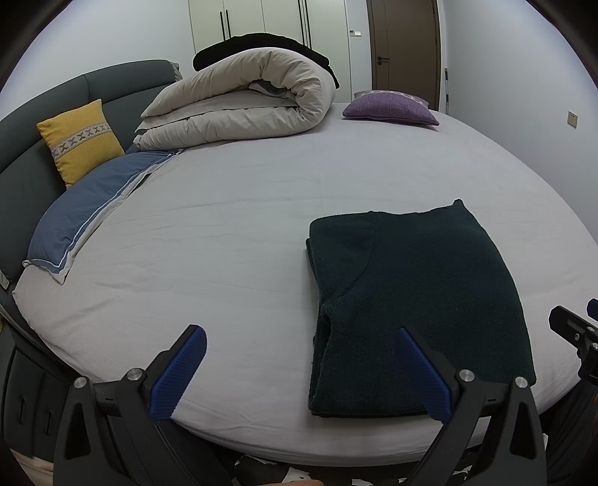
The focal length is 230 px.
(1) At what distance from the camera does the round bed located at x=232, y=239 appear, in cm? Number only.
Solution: 34.5
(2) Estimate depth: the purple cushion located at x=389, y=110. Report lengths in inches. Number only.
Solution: 29.5
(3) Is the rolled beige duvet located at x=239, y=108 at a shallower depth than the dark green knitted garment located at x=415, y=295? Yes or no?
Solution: no
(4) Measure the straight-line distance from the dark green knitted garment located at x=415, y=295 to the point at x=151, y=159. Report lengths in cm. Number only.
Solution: 97.9
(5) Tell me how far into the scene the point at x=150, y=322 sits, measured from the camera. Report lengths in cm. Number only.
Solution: 24.8
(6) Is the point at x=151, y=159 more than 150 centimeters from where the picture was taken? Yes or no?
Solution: no
